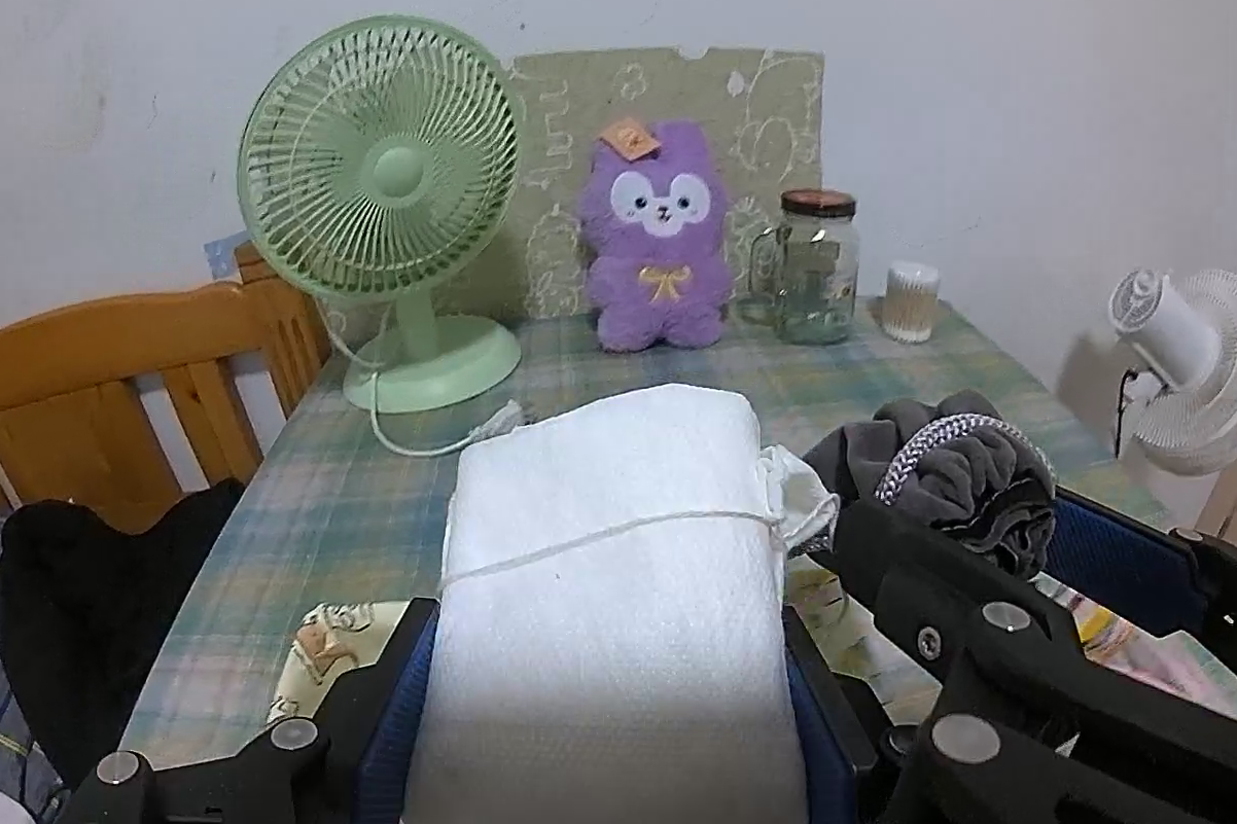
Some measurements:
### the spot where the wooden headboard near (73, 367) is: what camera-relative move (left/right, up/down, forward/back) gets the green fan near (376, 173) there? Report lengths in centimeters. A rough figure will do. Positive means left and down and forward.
[54, 8, 24]

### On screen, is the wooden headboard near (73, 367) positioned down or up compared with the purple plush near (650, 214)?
down

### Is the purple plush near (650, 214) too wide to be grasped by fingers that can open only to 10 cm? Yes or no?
Yes.

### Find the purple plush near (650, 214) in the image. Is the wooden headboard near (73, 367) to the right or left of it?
left

